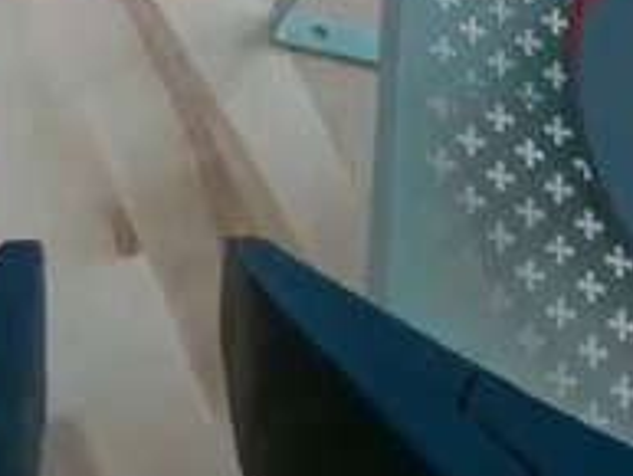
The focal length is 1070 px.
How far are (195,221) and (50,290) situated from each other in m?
0.060

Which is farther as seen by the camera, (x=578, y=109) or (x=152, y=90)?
(x=152, y=90)

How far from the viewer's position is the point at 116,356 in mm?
375

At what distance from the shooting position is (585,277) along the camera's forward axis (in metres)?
0.287

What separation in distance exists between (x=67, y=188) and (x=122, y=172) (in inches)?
0.88

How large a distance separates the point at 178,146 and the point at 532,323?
0.170 metres

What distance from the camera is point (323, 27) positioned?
43.8 cm

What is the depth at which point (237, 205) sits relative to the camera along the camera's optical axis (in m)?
0.406

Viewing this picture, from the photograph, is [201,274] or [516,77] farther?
[201,274]

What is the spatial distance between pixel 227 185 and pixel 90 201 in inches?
2.09

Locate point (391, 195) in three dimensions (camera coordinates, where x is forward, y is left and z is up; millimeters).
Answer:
(275, -17, 11)

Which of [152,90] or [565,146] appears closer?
[565,146]

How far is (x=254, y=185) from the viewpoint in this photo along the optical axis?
0.411 metres

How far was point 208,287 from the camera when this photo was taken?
39.4cm

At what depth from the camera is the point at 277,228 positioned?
410mm

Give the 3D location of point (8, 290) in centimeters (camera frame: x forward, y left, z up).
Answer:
(9.0, 2.6, -0.5)

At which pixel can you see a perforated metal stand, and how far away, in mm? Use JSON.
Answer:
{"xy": [470, 152], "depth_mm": 286}

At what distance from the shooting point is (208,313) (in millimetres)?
391
